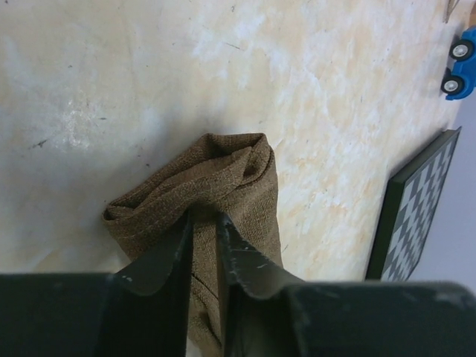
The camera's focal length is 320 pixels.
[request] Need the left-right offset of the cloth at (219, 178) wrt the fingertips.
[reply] right: 6 millimetres
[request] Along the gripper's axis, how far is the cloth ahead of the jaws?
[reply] 6 millimetres
